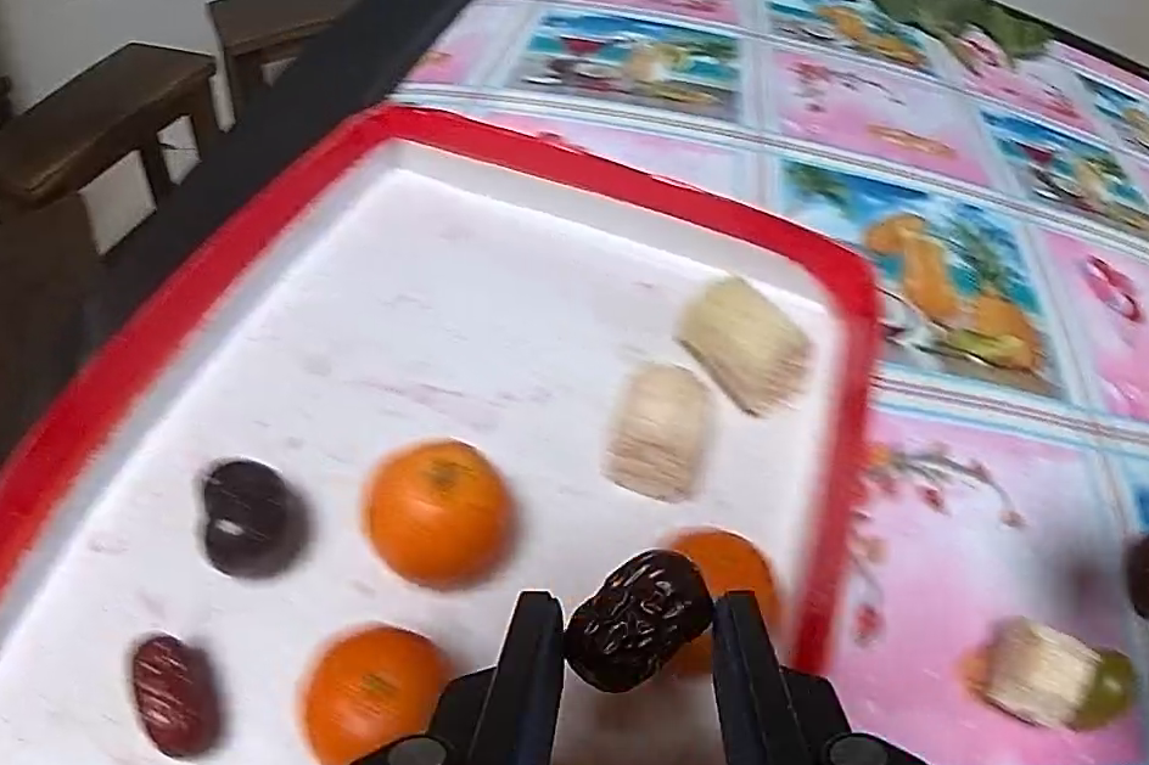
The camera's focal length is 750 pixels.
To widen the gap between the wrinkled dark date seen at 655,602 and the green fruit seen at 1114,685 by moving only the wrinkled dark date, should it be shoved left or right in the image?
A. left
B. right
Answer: A. left
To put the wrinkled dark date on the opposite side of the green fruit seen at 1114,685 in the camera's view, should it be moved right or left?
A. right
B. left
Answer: A. right
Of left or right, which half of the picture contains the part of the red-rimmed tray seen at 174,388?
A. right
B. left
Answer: B. left
